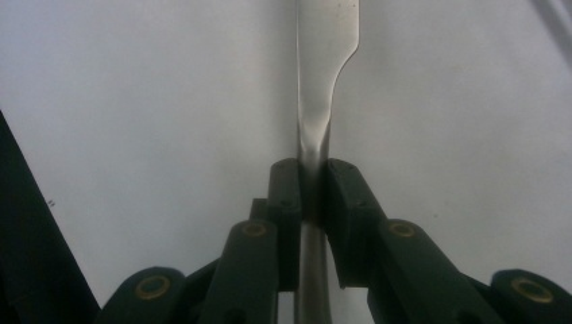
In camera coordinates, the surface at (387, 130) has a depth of 12.8 cm.
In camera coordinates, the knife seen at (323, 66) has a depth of 8.6 cm.
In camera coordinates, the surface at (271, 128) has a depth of 12.9 cm.
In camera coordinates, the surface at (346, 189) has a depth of 7.7 cm.
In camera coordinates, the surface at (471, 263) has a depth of 12.8 cm.
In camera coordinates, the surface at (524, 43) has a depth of 13.1 cm.
